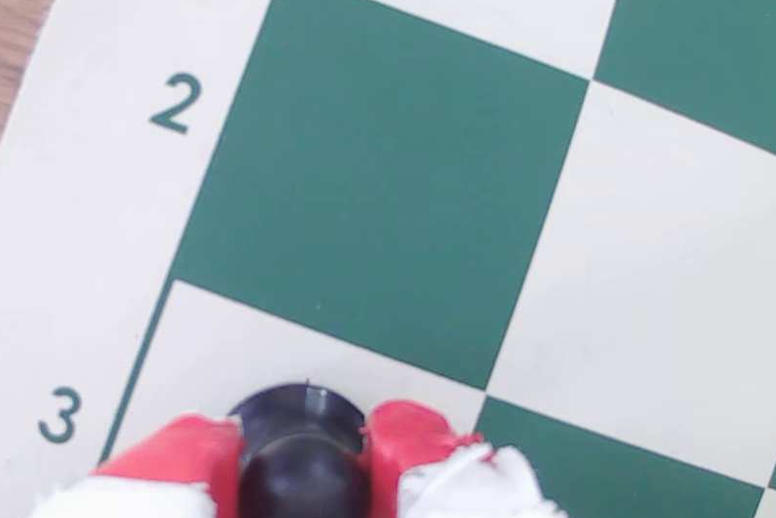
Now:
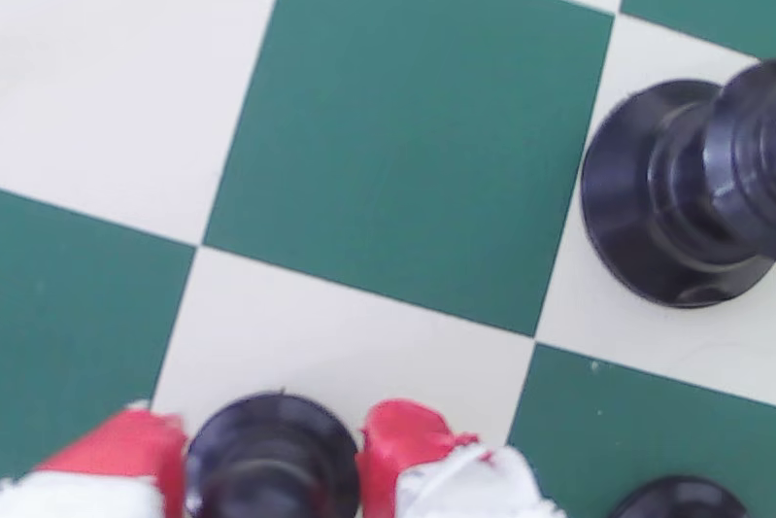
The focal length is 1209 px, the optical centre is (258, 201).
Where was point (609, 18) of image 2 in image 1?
[770, 489]
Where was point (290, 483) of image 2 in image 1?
on the gripper
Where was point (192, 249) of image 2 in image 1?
out of view
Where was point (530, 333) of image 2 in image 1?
out of view
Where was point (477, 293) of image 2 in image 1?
out of view
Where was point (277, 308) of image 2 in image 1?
out of view
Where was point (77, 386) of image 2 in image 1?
out of view
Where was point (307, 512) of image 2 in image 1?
on the gripper
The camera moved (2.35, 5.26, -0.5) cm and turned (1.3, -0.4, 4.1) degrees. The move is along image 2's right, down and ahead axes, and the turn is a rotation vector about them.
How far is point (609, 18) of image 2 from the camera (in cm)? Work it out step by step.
Match in image 1: (770, 489)
Lens distortion: too large to triangulate
Depth by eye ≈ 12.9 cm
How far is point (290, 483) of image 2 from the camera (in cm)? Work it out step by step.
Match in image 1: it moves with the camera, so can't triangulate
Depth by eye ≈ 10.4 cm
